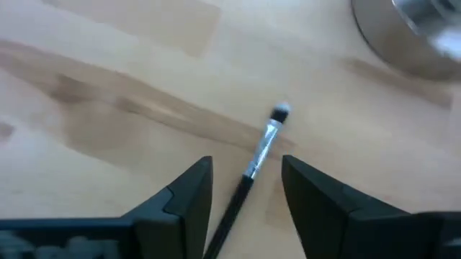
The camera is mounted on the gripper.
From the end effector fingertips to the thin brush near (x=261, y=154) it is 5.3 cm.
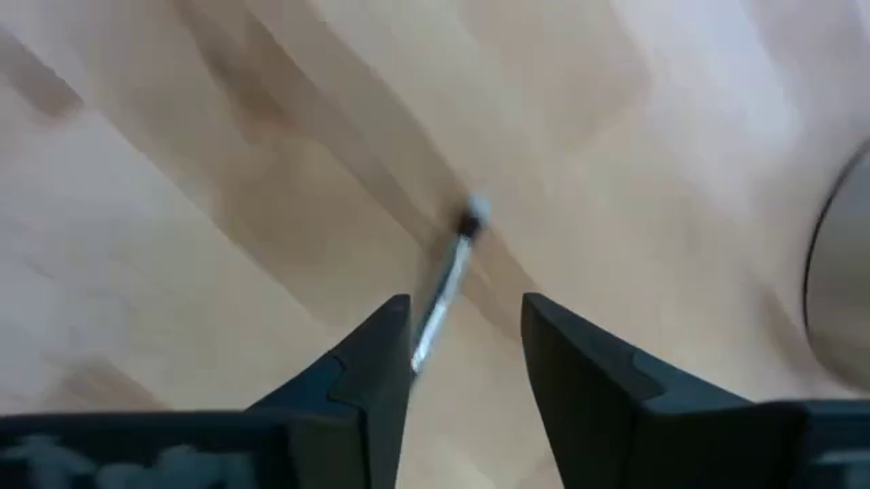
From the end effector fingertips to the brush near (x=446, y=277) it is 3.2 cm.
